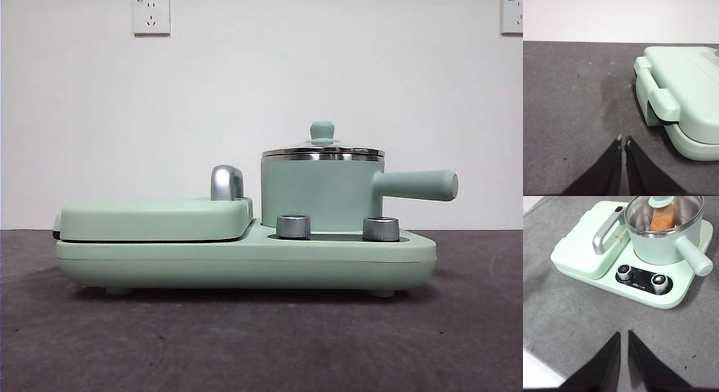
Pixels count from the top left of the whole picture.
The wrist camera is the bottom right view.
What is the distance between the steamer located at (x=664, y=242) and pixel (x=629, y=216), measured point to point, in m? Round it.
0.10
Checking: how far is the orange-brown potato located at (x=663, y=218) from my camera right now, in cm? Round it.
37
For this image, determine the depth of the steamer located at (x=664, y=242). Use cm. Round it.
35
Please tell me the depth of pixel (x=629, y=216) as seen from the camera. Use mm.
394
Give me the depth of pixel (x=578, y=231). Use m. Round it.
0.51
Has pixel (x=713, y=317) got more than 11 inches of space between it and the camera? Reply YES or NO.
YES
